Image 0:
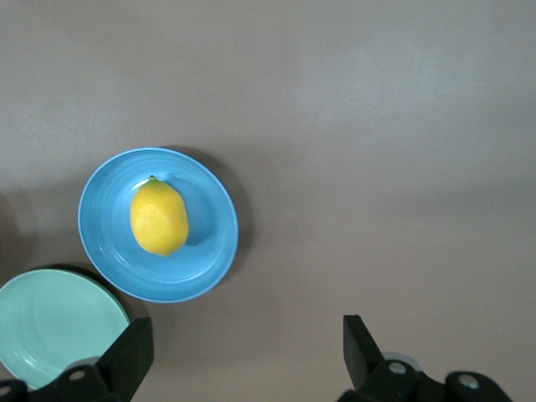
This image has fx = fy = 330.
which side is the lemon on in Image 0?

left

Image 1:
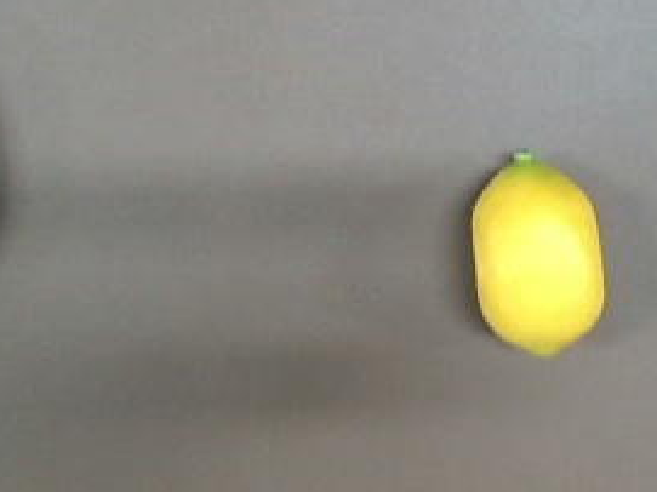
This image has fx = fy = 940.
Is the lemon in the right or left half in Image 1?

right

